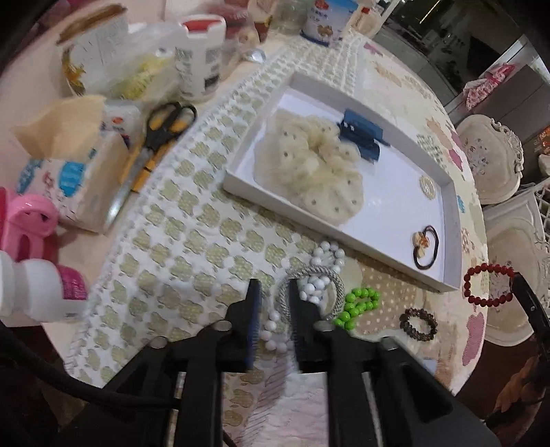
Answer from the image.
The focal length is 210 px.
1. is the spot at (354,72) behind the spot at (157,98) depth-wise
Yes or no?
Yes
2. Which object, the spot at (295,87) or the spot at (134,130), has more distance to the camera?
The spot at (295,87)
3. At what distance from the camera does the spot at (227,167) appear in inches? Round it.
About 6 in
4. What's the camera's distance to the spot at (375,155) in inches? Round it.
About 10 in
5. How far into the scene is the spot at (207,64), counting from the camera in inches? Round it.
About 7 in
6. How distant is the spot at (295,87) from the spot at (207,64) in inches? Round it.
About 6 in
